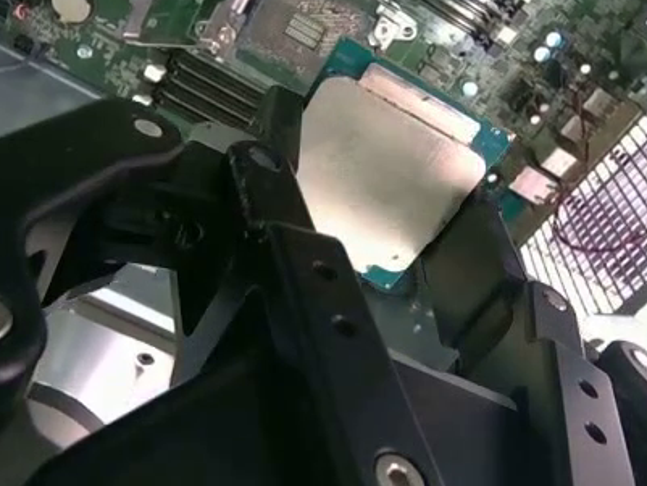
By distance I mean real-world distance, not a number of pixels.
Question: What is the direct line distance between the spot at (133, 125) and the spot at (189, 23)?
Answer: about 25.5 centimetres

Question: From where this photo was taken, how far away is the spot at (480, 105)?
Answer: about 35.6 centimetres

Question: does the spot at (133, 94) exceed 20 centimetres in distance from the camera
Answer: yes

Question: Please compute the straight-line distance between the spot at (480, 105) and the spot at (528, 341).
Answer: about 26.9 centimetres

Question: Depth of the spot at (528, 341) from the viewer?
Answer: about 11.0 centimetres

Question: Which of the two, the spot at (133, 125) or the spot at (97, 92), is further from the camera?
Answer: the spot at (97, 92)

Question: From the camera's point of view, is the spot at (329, 65) or the spot at (189, 23) farther away?
Answer: the spot at (189, 23)

